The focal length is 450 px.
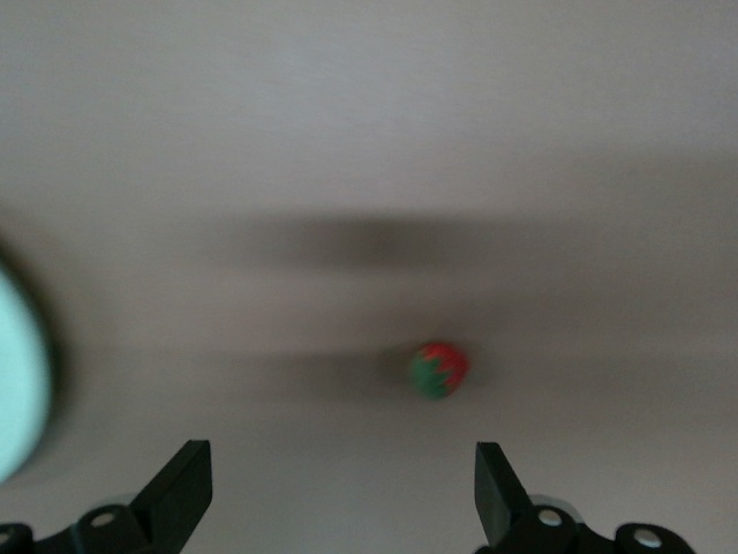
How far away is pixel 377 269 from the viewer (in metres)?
0.258

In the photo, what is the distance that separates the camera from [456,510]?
0.994 feet

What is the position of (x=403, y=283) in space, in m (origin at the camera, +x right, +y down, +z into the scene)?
(0.018, 0.001, 0.260)

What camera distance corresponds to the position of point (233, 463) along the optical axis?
0.949 ft

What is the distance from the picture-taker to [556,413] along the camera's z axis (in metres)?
0.285

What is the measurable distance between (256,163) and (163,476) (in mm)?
166

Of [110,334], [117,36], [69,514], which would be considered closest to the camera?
[117,36]

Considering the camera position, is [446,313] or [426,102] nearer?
[426,102]

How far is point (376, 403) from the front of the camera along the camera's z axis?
0.280 metres

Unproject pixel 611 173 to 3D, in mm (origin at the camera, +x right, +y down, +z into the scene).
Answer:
(132, -60, 246)

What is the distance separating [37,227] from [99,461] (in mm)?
151

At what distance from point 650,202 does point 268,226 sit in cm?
21.6

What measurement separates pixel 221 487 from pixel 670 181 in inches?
13.05

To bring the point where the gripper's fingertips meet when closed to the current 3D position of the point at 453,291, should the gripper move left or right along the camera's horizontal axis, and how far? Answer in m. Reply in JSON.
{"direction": "right", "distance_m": 0.058}

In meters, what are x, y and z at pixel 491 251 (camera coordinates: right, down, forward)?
(0.068, -0.018, 0.256)

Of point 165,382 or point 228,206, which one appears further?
point 165,382

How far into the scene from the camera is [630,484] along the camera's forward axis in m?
0.300

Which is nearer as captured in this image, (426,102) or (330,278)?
(426,102)

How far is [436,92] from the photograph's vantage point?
233 mm

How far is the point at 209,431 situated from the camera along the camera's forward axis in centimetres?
28.3

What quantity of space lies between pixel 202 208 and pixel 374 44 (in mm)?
126

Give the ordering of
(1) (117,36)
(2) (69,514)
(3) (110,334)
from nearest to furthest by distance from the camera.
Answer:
1. (1) (117,36)
2. (3) (110,334)
3. (2) (69,514)

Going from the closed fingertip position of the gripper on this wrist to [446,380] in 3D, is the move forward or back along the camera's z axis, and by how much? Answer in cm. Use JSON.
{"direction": "forward", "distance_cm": 9.0}

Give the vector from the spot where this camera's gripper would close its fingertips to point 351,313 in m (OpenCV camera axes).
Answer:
(-0.002, -0.044, 0.100)

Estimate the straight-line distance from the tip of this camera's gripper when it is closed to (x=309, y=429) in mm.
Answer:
127

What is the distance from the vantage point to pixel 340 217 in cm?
25.0

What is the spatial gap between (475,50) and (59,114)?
220 millimetres
